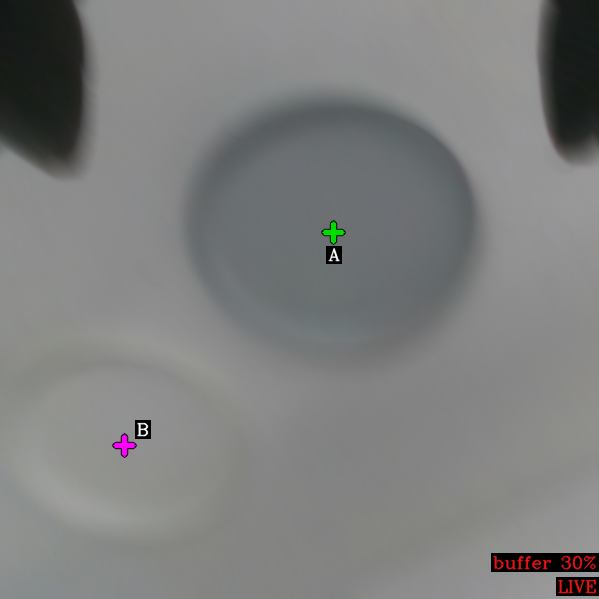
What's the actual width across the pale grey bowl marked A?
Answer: About 0.190 m across.
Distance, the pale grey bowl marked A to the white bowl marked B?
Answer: 0.258 m or so.
